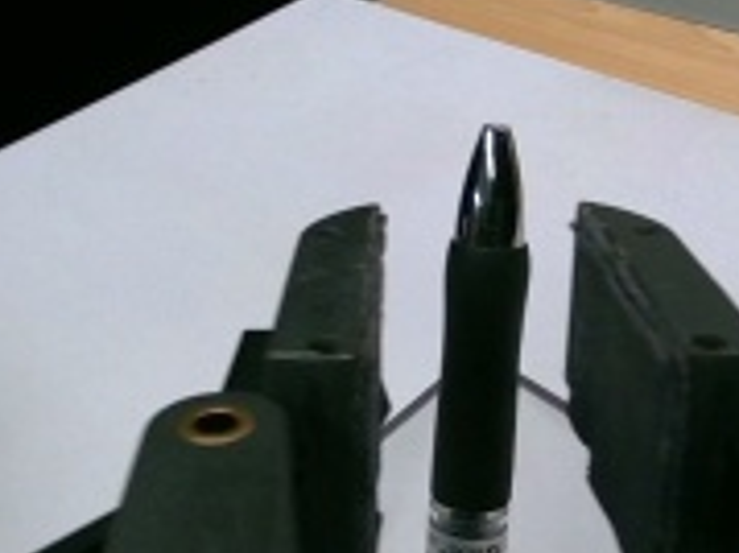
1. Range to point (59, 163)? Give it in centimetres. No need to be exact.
~42 cm.
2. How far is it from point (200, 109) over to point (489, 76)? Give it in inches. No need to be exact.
~5 in.
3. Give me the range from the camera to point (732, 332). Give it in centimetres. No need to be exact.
~8 cm.
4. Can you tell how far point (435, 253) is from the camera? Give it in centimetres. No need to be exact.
~32 cm.
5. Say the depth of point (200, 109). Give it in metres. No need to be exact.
~0.43 m.
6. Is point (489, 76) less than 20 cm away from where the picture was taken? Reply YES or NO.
NO.
